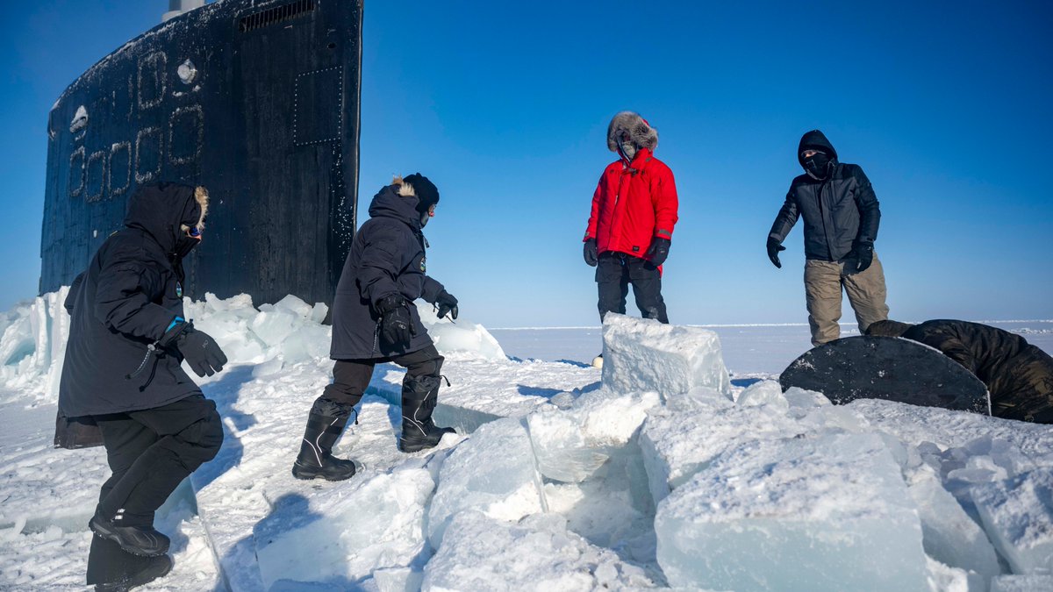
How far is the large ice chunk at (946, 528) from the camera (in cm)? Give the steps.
Endpoints: (905, 472), (993, 576)
Real size ≈ 32.2 cm
Size in the image = √((993 - 905)² + (576 - 472)²) = 136 px
Focal length ≈ 580 px
Distance = focal length · real size / size in the image = 580 · 32.2 / 136 = 137.3 cm
